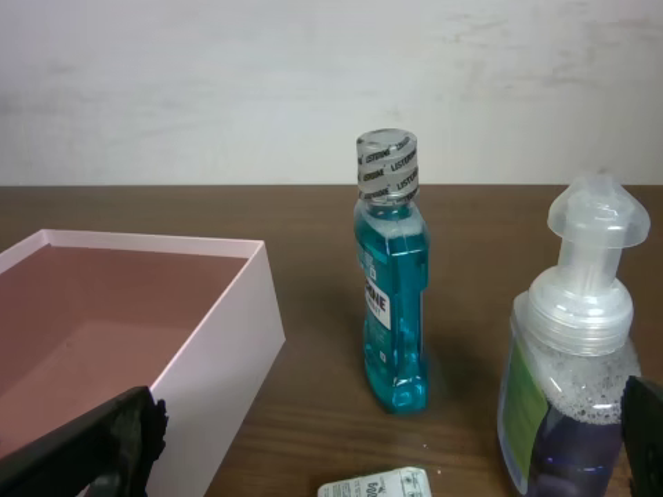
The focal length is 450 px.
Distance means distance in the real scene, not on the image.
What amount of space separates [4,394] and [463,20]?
0.559m

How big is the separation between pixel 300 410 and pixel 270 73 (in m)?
0.440

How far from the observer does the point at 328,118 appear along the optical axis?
599 mm

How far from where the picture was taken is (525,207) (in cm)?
52.6

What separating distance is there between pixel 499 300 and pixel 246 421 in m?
0.228

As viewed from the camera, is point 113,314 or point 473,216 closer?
point 113,314

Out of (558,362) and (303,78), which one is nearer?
(558,362)

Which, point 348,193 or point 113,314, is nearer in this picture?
point 113,314

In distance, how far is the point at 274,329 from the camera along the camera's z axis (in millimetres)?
350

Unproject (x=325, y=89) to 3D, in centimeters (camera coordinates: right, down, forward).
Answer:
(-0.7, -20.6, 57.9)

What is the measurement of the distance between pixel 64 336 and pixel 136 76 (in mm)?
387

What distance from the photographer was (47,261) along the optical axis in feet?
1.229

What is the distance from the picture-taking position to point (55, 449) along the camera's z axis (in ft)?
0.234

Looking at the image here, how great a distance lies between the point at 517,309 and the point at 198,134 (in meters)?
0.562

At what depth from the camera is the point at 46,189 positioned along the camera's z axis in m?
0.745

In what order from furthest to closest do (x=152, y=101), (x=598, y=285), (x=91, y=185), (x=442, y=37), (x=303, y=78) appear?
(x=91, y=185) → (x=152, y=101) → (x=303, y=78) → (x=442, y=37) → (x=598, y=285)

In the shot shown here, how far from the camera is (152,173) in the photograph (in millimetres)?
707

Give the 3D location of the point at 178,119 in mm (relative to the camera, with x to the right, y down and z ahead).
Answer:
(-213, -182, 650)

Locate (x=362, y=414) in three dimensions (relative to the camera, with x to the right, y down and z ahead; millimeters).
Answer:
(21, 109, 294)

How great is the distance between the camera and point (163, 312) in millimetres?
391

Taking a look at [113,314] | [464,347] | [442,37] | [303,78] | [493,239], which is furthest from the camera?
[303,78]

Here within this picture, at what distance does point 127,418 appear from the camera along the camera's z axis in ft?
0.287

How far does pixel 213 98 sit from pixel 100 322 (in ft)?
1.125
